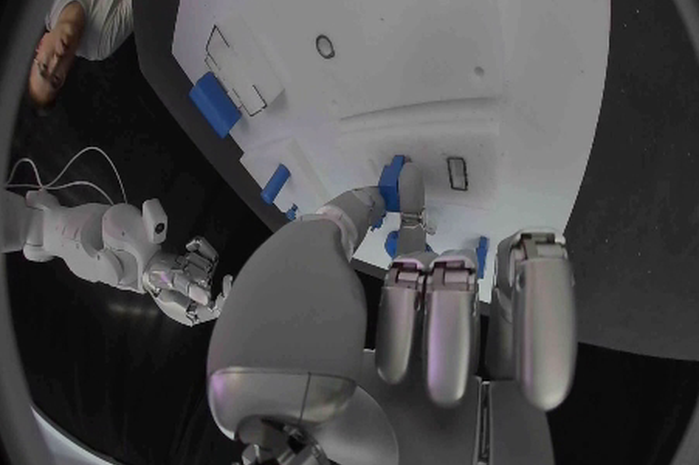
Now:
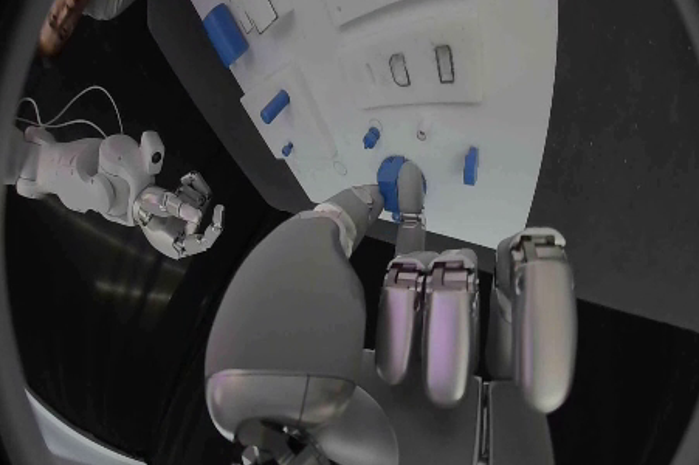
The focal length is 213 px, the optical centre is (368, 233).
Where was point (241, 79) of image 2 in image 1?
[238, 140]
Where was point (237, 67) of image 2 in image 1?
[234, 131]
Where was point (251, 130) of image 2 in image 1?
[255, 181]
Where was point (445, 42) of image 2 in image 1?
[459, 154]
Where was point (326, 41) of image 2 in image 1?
[323, 125]
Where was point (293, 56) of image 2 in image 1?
[290, 133]
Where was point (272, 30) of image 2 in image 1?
[264, 104]
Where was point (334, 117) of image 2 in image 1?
[338, 192]
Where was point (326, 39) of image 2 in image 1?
[323, 124]
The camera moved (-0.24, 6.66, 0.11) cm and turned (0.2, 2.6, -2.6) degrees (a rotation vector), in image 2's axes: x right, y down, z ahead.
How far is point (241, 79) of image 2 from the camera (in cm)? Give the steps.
Match in image 1: (238, 140)
Lens distortion: too large to triangulate
Estimated depth ≈ 23.9 cm
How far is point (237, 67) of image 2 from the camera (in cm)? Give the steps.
Match in image 1: (234, 131)
Lens distortion: too large to triangulate
Estimated depth ≈ 22.6 cm
